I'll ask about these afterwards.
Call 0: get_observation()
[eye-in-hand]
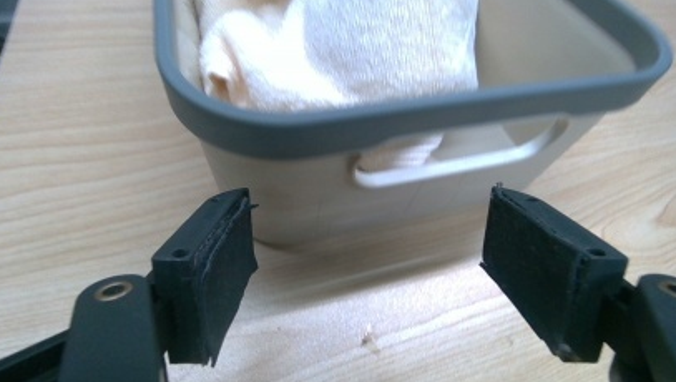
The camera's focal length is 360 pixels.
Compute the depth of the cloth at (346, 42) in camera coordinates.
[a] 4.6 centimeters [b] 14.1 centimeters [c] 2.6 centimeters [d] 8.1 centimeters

[b] 14.1 centimeters

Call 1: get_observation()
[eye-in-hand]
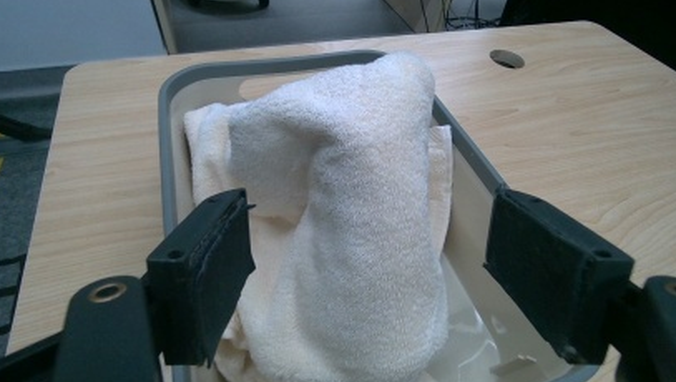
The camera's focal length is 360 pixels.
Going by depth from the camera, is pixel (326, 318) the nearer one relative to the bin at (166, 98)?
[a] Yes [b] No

[a] Yes

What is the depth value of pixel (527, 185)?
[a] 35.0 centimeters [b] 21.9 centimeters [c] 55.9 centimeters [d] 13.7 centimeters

[a] 35.0 centimeters

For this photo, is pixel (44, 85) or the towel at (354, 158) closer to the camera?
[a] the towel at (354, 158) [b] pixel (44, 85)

[a] the towel at (354, 158)

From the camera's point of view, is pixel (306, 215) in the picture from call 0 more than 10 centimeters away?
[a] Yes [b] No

[a] Yes

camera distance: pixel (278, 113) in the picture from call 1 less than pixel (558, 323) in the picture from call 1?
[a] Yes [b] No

[b] No

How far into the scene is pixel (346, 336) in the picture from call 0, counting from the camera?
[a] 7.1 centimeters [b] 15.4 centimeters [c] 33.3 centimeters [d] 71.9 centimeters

[b] 15.4 centimeters

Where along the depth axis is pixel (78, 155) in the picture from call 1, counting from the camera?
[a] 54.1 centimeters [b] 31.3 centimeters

[b] 31.3 centimeters

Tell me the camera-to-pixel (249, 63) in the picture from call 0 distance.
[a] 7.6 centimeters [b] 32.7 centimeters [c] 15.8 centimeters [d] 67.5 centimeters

[c] 15.8 centimeters

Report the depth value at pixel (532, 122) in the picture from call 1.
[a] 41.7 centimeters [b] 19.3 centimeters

[a] 41.7 centimeters

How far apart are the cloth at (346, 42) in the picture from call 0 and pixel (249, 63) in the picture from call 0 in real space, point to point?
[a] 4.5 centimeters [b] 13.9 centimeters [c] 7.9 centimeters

[a] 4.5 centimeters

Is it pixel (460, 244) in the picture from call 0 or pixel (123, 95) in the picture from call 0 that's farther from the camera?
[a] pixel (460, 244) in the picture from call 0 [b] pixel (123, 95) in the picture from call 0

[b] pixel (123, 95) in the picture from call 0

